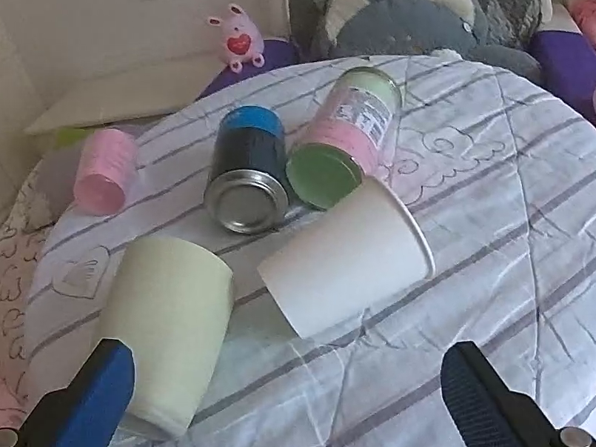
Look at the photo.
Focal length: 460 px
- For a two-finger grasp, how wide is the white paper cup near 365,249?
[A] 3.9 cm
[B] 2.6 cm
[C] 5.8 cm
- C
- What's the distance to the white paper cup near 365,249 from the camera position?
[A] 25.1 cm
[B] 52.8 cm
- A
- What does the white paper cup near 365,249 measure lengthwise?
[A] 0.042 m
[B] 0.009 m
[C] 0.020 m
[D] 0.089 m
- D
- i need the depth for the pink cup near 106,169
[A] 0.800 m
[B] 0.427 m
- B
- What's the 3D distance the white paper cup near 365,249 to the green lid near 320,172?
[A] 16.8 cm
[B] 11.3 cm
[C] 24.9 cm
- B
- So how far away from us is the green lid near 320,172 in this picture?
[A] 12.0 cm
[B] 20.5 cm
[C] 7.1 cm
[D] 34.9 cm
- D
